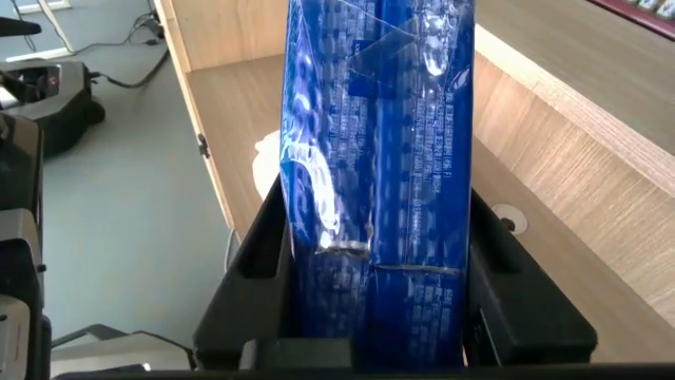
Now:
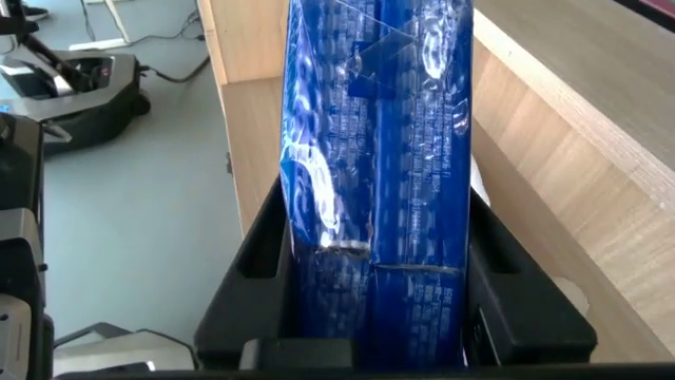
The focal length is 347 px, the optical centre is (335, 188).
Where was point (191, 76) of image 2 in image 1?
[145, 81]
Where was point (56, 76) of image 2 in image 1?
[0, 88]
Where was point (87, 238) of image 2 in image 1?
[52, 250]
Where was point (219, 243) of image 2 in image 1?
[194, 239]
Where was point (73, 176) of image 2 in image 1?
hidden
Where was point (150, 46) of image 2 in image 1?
[96, 54]
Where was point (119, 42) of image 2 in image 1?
[62, 52]
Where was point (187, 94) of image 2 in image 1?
[142, 99]
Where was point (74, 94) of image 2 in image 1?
[20, 105]
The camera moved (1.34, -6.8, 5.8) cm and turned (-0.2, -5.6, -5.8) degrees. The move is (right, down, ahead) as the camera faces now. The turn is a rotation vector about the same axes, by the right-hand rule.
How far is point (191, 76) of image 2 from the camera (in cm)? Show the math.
Match in image 1: (145, 81)
Lens distortion: small
With the camera's turn undone = (145, 81) rotated by (0.2, 5.6, 5.8) degrees = (198, 68)
Parallax in y = 68 - 76 = -8 px, too small to triangulate
Depth ≈ 206.1 cm
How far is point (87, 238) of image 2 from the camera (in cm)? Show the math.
Match in image 1: (52, 250)
Lens distortion: small
With the camera's turn undone = (52, 250) rotated by (0.2, 5.6, 5.8) degrees = (100, 219)
Parallax in y = 219 - 238 = -19 px
Pixels from centre = 219 - 188 = 31 px
Depth = (focal length × move down - pixels from centre × move ahead) / parallax = (347 × (-6.8) - 31 × 5.8) / (-19) = (-2359.6 - 179.8) / (-19) = -2539.4 / (-19) = 133.7 cm
